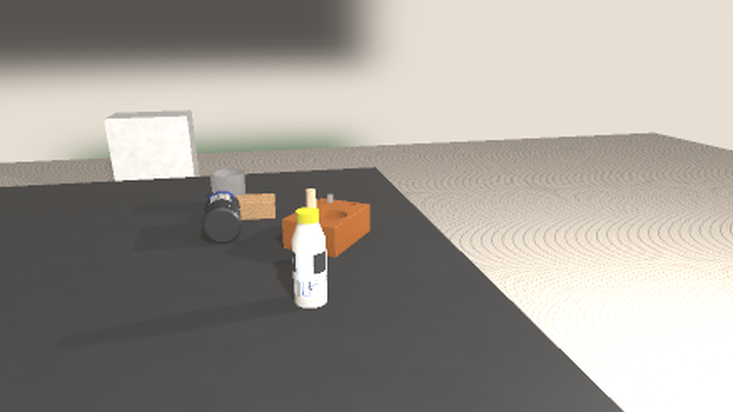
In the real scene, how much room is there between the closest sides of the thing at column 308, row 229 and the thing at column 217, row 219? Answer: Around 237 mm
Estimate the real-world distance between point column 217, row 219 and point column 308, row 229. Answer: Around 293 mm
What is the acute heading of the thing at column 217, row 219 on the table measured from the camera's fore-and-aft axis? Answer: Around 15°
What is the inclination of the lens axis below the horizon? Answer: Around 17°
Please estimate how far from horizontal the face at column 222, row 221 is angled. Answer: Around 89°
